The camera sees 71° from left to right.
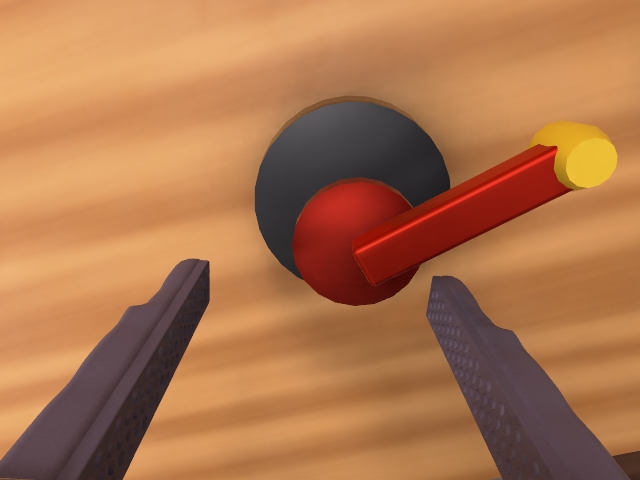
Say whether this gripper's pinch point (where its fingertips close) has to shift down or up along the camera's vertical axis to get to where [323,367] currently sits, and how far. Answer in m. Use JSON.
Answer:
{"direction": "down", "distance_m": 0.063}

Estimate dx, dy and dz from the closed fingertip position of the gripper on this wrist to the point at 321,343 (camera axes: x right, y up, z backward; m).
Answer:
(0.001, -0.046, -0.112)

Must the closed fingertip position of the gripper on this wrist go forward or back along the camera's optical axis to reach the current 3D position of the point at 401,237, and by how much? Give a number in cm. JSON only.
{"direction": "back", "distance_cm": 2.8}

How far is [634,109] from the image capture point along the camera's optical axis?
0.749ft

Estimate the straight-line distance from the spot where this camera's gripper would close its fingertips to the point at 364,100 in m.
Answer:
0.096

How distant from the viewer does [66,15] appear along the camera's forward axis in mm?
222

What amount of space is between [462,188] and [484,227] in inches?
0.54

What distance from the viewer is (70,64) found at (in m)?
0.229

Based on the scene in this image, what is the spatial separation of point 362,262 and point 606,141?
0.076m

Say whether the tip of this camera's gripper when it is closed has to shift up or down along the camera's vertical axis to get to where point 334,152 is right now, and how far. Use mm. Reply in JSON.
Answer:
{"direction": "up", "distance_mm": 59}

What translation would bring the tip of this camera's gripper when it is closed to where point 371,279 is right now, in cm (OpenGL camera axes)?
(1.6, 0.5, 2.3)

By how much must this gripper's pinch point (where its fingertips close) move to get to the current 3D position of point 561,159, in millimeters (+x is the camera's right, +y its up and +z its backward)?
(68, 41, 40)

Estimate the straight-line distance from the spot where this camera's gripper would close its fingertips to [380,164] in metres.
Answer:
0.075

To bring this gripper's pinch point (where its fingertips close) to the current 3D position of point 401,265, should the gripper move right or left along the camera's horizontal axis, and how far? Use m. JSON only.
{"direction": "right", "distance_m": 0.026}

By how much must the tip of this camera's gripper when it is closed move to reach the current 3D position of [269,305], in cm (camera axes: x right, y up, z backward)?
(-3.1, -2.2, -10.5)

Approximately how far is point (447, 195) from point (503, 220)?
0.059 ft

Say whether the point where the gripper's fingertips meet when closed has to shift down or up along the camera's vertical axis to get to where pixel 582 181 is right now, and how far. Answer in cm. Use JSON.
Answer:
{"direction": "up", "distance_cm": 3.4}

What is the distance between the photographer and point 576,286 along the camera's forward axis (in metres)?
0.262

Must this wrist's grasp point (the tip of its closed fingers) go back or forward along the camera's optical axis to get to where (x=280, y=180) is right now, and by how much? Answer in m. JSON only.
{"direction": "forward", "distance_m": 0.048}

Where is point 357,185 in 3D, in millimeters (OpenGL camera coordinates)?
(13, 19, -156)
